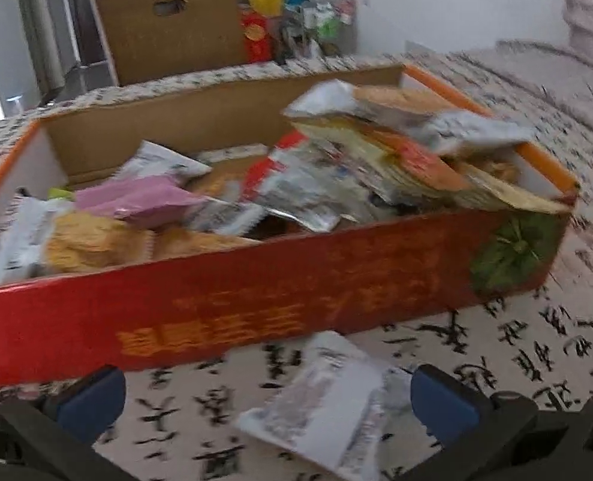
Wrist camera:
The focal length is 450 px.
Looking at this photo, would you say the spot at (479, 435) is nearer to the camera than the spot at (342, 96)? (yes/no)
Yes.
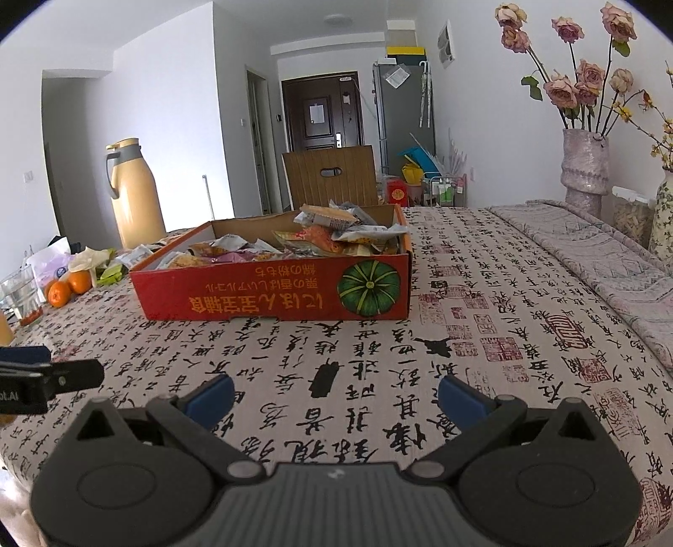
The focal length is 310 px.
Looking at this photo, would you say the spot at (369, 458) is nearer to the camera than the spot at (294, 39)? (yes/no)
Yes.
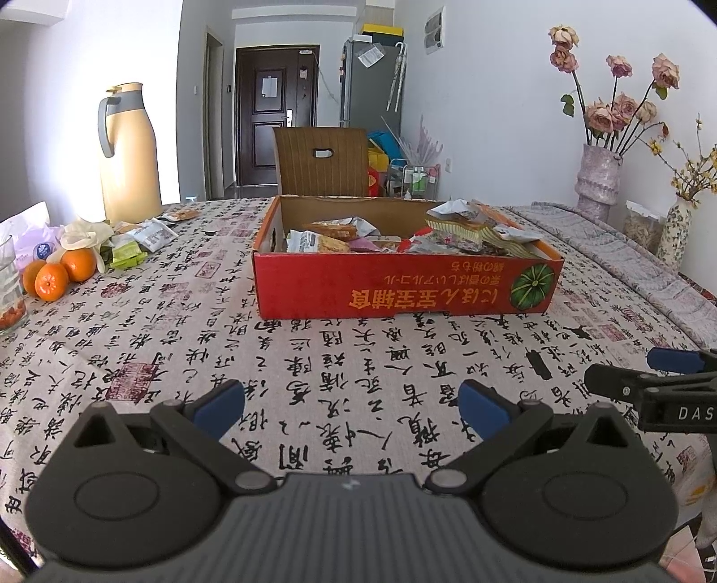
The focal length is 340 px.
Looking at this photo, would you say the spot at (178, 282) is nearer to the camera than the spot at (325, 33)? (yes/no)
Yes.
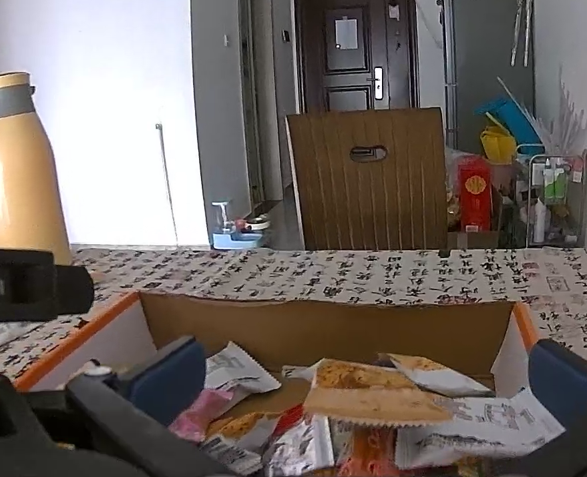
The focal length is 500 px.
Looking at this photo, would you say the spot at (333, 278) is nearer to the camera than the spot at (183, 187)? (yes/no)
Yes.
